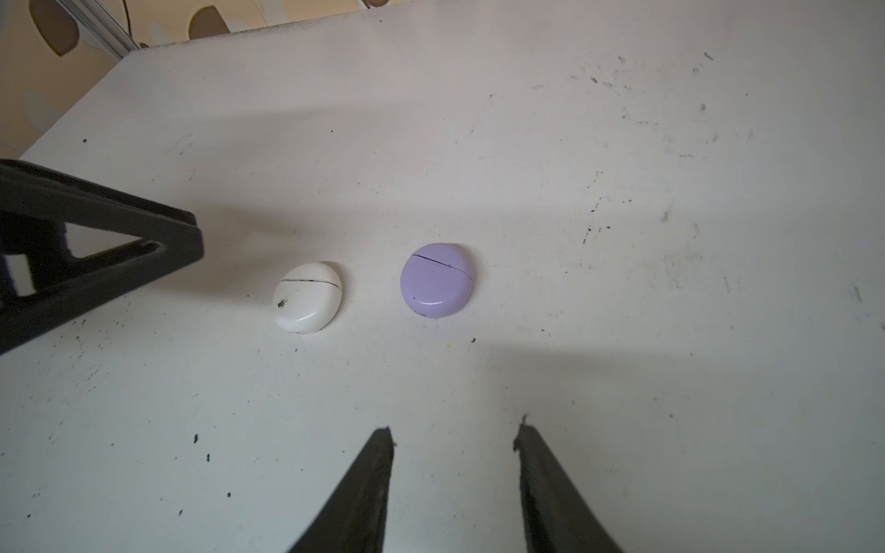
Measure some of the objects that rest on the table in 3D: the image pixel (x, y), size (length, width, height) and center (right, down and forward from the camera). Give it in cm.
white oval object: [309, 296], [4.6, 4.2, 2.1], [-9.4, 1.6, 22.7] cm

